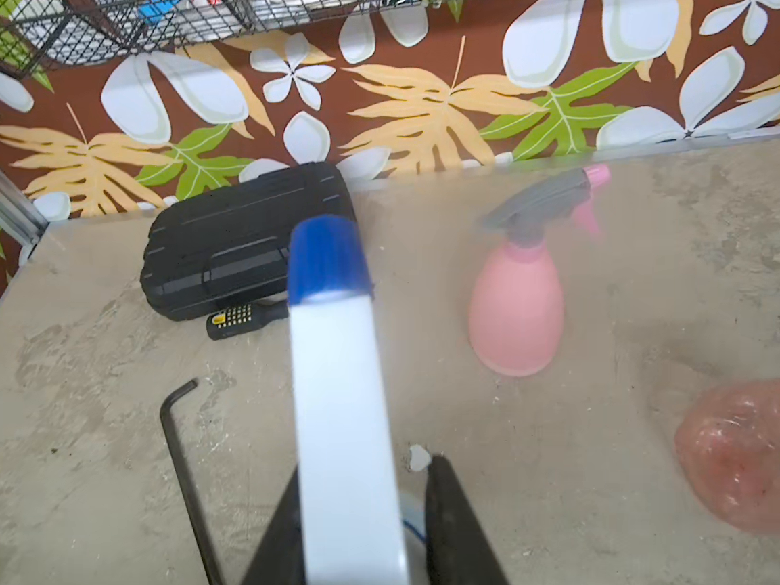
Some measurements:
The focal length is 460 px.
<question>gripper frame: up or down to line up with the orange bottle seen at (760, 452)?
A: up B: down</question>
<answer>B</answer>
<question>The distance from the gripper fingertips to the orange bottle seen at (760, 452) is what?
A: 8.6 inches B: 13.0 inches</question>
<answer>B</answer>
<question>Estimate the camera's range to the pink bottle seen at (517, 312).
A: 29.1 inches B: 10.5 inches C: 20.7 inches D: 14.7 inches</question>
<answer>D</answer>
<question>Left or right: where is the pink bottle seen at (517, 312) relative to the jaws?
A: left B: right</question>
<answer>B</answer>
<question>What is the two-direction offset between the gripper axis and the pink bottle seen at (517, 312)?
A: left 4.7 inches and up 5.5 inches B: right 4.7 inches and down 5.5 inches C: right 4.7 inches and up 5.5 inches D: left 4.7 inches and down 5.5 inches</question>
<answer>B</answer>
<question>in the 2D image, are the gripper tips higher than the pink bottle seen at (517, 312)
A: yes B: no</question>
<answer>B</answer>
